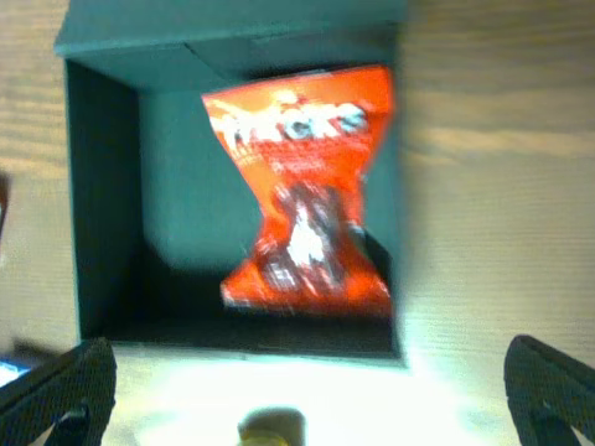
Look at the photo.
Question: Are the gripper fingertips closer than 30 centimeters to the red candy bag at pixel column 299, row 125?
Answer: yes

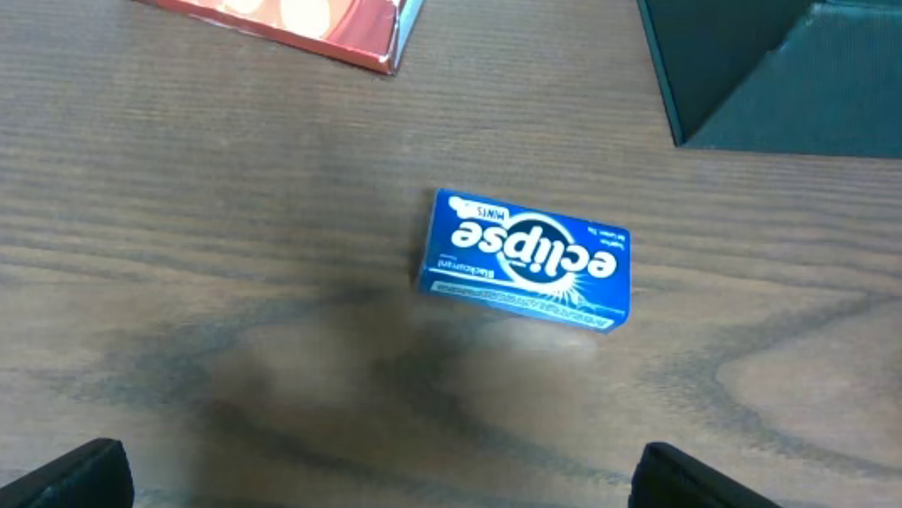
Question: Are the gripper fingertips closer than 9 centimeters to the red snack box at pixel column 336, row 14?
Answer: no

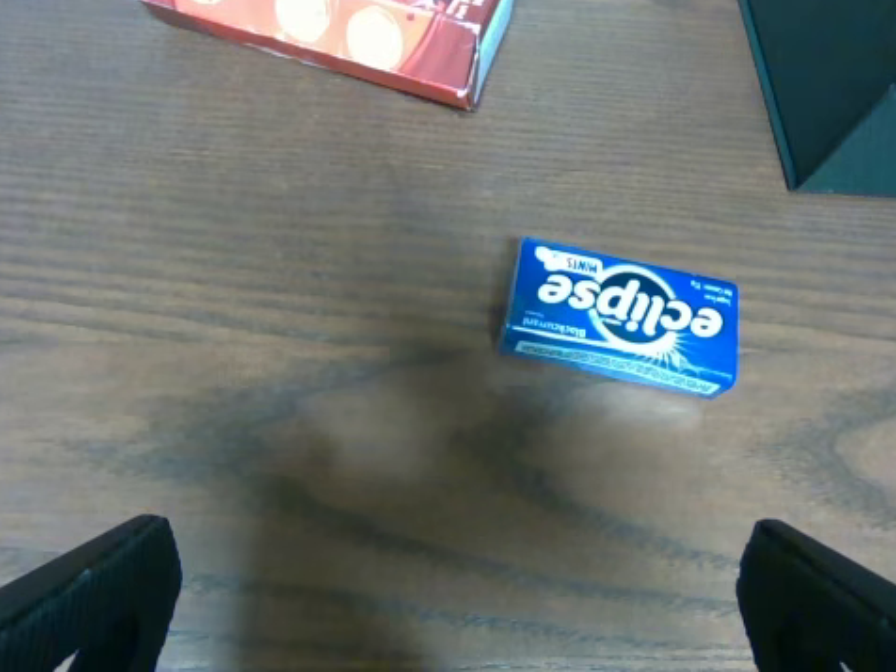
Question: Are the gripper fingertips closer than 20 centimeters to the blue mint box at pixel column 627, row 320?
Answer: yes

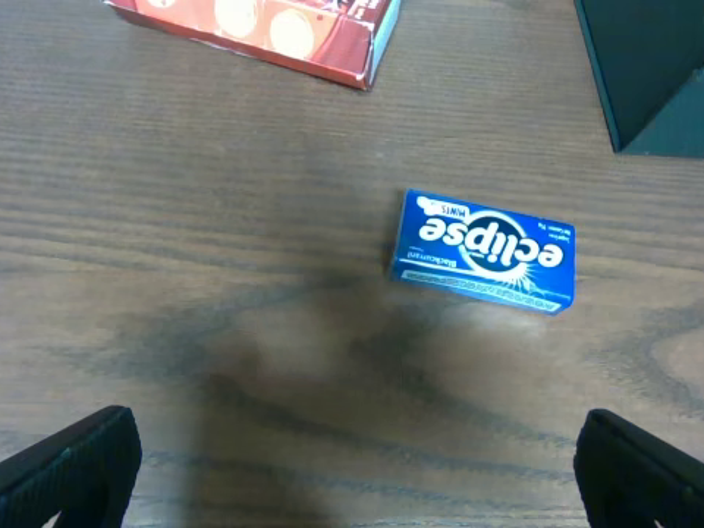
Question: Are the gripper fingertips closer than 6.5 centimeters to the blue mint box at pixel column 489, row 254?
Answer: no

